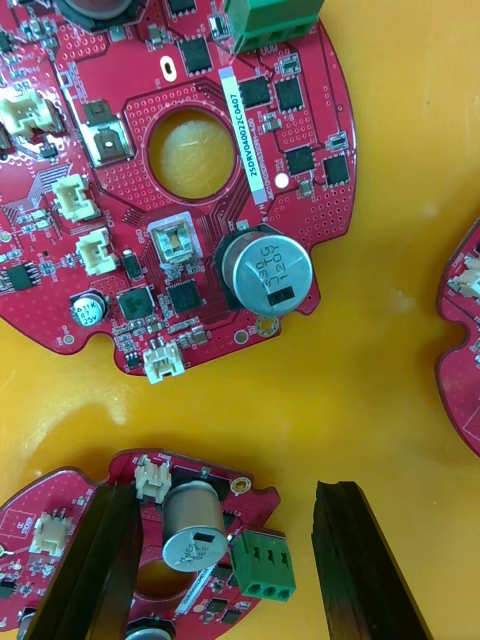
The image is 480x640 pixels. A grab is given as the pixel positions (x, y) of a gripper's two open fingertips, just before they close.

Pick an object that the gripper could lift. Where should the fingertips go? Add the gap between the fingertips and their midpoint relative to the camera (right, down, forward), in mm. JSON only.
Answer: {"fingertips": [[118, 532], [261, 502]], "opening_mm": 38, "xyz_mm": [-10, 55, 103]}

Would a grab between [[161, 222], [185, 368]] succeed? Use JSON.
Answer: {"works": false, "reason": "slips"}

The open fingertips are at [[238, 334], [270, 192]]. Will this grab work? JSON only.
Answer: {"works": true}

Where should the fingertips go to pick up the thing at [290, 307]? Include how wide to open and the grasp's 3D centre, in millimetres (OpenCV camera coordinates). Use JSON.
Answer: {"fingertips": [[207, 335], [306, 189]], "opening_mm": 39, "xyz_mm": [6, -10, 87]}

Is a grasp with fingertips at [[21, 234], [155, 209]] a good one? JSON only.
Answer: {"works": true}

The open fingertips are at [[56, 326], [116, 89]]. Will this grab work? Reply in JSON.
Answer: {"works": false, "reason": "blocked"}

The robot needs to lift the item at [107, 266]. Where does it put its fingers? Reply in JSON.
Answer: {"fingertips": [[21, 246], [156, 202]]}

